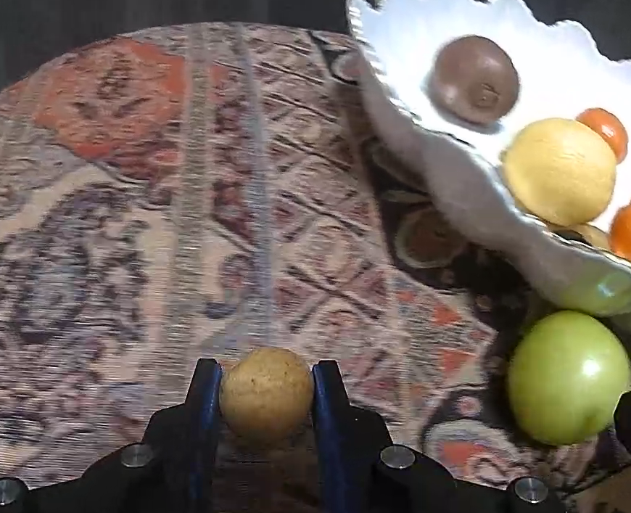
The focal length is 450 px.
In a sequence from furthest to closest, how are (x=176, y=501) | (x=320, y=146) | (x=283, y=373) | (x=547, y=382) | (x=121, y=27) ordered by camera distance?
(x=121, y=27), (x=320, y=146), (x=547, y=382), (x=283, y=373), (x=176, y=501)

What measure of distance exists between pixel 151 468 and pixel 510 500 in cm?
6.6

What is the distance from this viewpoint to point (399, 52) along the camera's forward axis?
0.818 feet

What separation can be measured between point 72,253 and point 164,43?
192 millimetres

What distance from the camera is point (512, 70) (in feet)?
0.76

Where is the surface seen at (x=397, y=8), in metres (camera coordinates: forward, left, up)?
(0.244, -0.055, 0.153)

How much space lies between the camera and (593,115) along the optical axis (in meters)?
0.24

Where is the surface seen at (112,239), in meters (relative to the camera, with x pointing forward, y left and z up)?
(0.167, 0.082, 0.007)

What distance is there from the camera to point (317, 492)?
12.4 centimetres

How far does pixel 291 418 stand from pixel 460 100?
0.21 metres

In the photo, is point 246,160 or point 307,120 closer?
point 246,160

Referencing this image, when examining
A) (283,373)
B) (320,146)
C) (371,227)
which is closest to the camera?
(283,373)

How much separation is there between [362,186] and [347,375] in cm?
9.9

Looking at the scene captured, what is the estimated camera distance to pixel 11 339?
13.2cm

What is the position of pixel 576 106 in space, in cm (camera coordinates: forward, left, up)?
(29.0, -20.6, 11.5)

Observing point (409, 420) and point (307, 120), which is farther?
point (307, 120)

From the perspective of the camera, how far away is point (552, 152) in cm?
18.3

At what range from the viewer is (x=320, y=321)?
163 mm

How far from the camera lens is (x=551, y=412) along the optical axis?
12.8 cm

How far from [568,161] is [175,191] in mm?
181

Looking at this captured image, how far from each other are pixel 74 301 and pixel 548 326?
172 mm

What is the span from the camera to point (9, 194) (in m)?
0.17

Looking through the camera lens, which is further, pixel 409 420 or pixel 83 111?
pixel 83 111
